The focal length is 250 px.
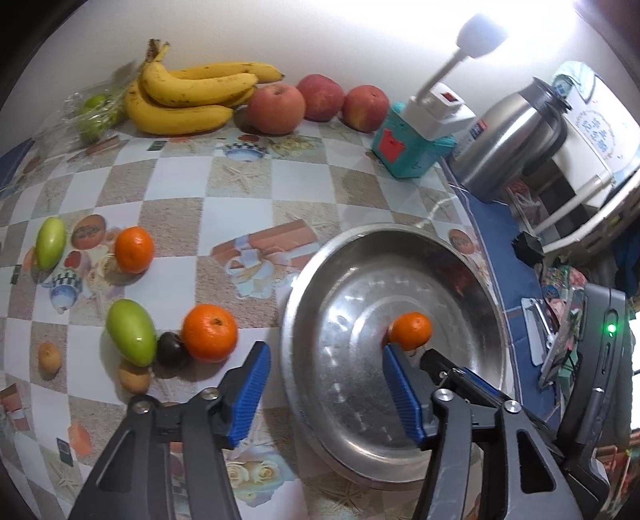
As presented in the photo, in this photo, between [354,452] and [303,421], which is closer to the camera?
[303,421]

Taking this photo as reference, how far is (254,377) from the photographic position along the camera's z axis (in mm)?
90

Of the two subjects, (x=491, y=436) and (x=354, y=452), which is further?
(x=354, y=452)

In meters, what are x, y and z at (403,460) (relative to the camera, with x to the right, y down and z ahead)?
(0.068, 0.154, 0.163)

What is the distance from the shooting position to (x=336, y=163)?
0.907ft

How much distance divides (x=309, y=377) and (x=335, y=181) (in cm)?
20.6

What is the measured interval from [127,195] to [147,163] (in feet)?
0.155

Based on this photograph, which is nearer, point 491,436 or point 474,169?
point 491,436

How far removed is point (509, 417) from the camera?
0.191 feet

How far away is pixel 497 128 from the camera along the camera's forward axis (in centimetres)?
27.3

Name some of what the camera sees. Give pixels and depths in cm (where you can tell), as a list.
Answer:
- steel kettle [516,132]
- teal box [404,148]: 26.3 cm
- steel bowl [360,234]: 20.3 cm
- tangerine [410,330]: 18.4 cm

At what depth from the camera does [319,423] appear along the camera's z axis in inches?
5.93

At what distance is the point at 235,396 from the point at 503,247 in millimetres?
445

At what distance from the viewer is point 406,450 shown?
172 millimetres

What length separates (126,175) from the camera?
186 mm

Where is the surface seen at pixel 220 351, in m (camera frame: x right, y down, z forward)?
(-0.065, 0.044, 0.141)

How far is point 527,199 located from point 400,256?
1.663 feet

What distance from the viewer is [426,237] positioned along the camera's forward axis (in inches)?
8.99
